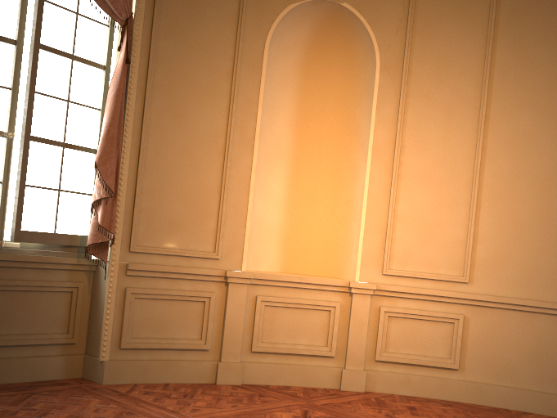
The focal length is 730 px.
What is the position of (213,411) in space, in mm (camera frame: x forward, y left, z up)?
(4745, 426, -1325)

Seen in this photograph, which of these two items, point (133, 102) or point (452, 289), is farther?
point (452, 289)

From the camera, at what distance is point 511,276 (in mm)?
5670

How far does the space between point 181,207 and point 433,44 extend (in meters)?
2.44

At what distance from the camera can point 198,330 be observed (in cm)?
567

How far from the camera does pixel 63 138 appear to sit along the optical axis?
5.32 m

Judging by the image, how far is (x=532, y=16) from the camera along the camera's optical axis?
5.78 metres

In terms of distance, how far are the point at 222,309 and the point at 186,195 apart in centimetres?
93

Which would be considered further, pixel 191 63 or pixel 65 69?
pixel 191 63

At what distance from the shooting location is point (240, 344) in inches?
225

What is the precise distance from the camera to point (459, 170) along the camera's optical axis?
5858 millimetres

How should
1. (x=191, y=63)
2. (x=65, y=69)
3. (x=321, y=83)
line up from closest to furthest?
(x=65, y=69), (x=191, y=63), (x=321, y=83)

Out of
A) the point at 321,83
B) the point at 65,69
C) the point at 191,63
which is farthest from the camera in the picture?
the point at 321,83

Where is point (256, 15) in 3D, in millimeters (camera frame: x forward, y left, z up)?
(5851, 165, 1516)

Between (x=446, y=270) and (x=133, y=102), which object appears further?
(x=446, y=270)

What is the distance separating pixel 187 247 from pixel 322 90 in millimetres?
1873

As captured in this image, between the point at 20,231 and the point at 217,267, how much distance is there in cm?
144

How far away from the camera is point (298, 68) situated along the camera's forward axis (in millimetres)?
6367

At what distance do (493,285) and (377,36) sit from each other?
7.40 ft

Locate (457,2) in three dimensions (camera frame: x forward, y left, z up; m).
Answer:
(5.96, -1.48, 1.70)

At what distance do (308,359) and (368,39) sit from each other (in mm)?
2689

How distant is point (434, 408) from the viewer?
5375 millimetres

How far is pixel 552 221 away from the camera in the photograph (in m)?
5.58
